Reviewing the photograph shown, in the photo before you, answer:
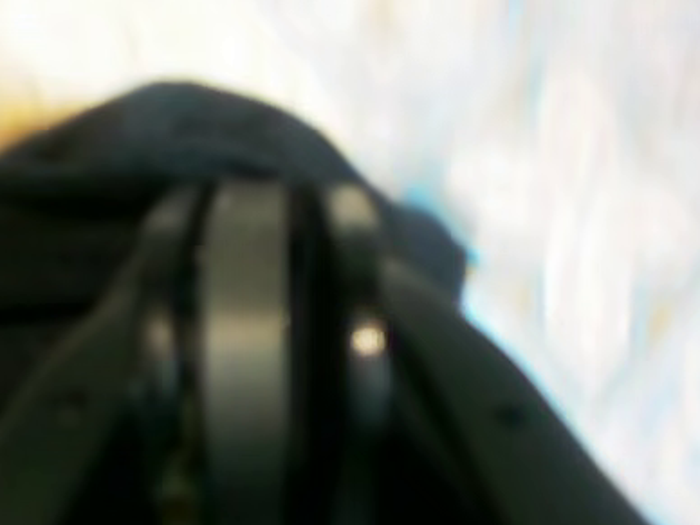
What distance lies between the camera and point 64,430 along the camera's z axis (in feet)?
0.262

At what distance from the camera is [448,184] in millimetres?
245

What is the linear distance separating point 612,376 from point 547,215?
43 mm

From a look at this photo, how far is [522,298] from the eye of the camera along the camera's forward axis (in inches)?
9.62

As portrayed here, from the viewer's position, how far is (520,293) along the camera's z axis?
245 millimetres

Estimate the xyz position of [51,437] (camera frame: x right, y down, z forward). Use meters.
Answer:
(-0.025, 0.014, 0.079)

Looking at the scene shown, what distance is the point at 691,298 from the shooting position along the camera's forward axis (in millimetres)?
267

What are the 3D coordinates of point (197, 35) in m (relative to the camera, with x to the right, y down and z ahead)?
(-0.035, -0.052, 0.228)

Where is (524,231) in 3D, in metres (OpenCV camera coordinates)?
(0.043, -0.007, 0.251)

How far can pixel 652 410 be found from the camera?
0.823 feet

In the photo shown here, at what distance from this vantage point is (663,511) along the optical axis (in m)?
0.243

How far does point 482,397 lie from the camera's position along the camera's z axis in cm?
8.5

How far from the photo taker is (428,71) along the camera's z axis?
9.96 inches
